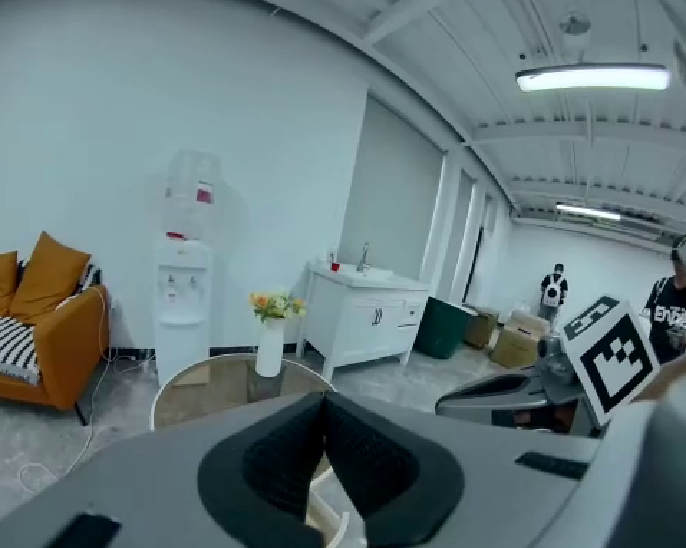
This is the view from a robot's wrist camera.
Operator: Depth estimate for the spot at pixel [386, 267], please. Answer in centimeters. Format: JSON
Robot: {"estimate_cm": 237.8}
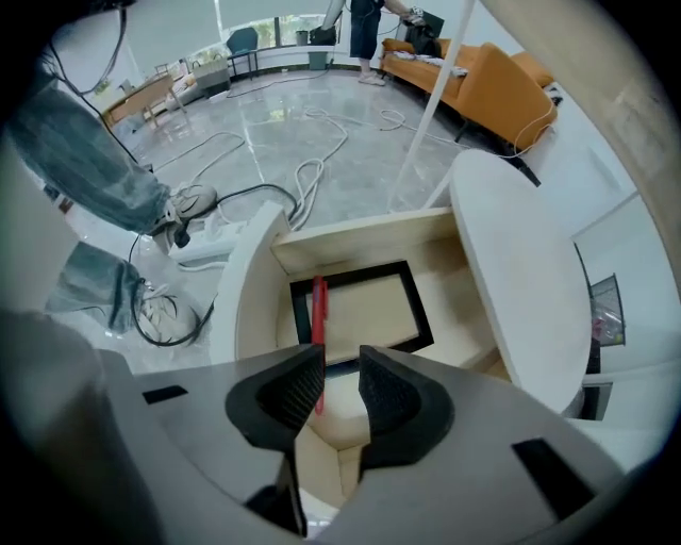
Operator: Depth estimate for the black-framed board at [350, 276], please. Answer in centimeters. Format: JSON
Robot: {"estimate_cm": 19.3}
